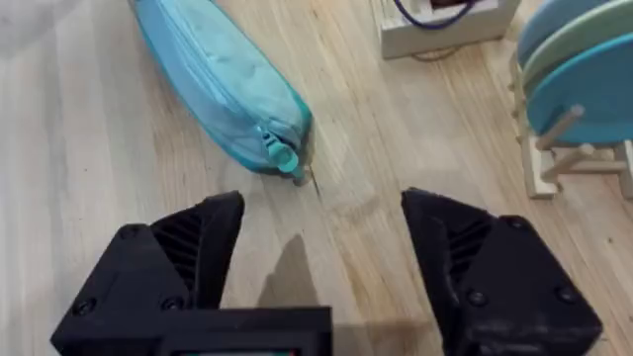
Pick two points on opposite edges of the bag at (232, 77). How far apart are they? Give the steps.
True size ~ 8.0 cm
Edges: (192, 113), (261, 52)
Apparent size = sqrt((261 - 192)**2 + (113 - 52)**2) = 92 px
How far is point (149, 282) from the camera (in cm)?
11.7
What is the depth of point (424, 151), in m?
0.307
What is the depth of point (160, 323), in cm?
9.9
